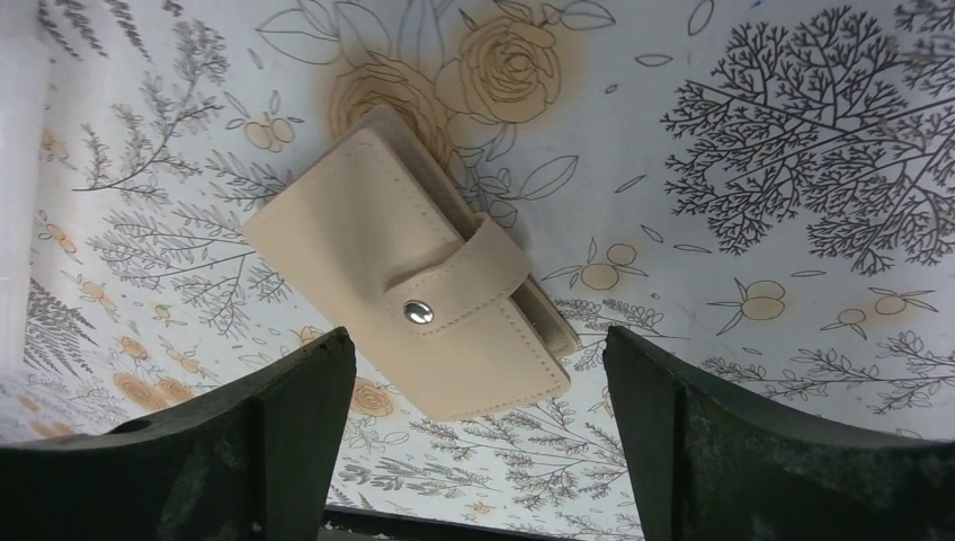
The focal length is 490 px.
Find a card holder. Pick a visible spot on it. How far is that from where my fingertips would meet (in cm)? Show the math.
Where the fingertips would meet: pixel (479, 336), depth ≈ 14.9 cm
Card holder: pixel (383, 254), depth ≈ 14.8 cm
Ahead = object depth - fingertip depth = 14.8 - 14.9 = -0.1 cm
Right of the fingertips ≈ -2.9 cm
Down from the fingertips ≈ -2.5 cm
Straight-line distance = √(ahead² + right² + down²) = √((-0.1)² + (-2.9)² + (-2.5)²) = 3.8 cm
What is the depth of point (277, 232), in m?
0.157
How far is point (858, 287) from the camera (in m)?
0.129
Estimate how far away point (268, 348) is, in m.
0.236
